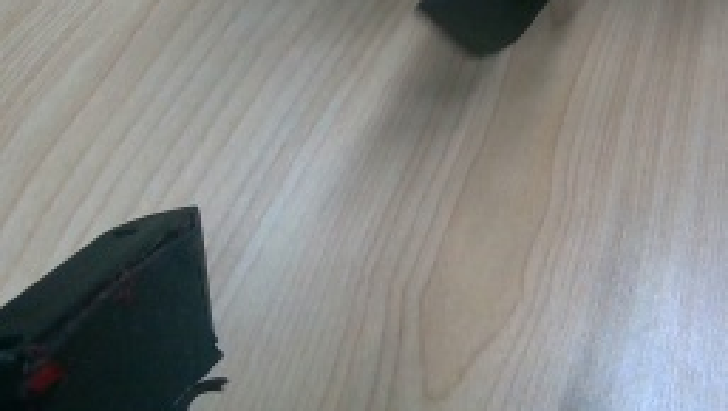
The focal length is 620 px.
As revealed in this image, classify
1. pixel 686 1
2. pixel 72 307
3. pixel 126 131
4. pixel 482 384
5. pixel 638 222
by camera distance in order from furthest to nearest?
pixel 686 1 > pixel 126 131 > pixel 638 222 > pixel 482 384 > pixel 72 307

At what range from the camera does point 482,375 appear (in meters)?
0.13

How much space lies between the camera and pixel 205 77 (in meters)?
0.19

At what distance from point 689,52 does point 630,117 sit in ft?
0.13

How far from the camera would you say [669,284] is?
143mm

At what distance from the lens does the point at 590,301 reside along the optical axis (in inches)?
5.58

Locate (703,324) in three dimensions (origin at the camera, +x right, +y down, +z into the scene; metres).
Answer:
(0.081, 0.028, 0.137)

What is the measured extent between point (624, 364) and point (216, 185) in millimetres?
110

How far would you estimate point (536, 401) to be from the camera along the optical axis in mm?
130

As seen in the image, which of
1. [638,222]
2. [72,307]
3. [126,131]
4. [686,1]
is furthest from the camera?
[686,1]

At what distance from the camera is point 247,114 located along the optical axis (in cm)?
17.9

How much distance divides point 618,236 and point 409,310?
58 mm

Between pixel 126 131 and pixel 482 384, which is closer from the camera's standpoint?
pixel 482 384

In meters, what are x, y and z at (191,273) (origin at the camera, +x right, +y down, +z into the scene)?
(-0.022, 0.009, 0.083)

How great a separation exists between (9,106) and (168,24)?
50 mm

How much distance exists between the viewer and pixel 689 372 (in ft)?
0.43

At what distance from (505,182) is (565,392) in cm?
5.7

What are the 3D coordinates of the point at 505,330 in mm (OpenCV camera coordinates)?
(33, 29, 139)

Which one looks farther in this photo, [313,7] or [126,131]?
[313,7]

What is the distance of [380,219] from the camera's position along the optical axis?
0.16 m

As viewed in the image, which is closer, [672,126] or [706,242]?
[706,242]

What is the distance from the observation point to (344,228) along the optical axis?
0.16 metres
